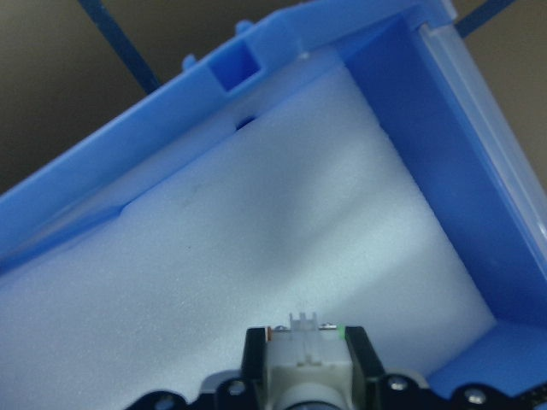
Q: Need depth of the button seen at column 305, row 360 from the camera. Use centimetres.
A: 13.3 cm
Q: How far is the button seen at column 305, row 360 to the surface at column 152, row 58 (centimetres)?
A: 18.1 cm
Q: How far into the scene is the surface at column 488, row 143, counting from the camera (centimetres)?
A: 16.8 cm
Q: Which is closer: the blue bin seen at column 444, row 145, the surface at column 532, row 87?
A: the blue bin seen at column 444, row 145
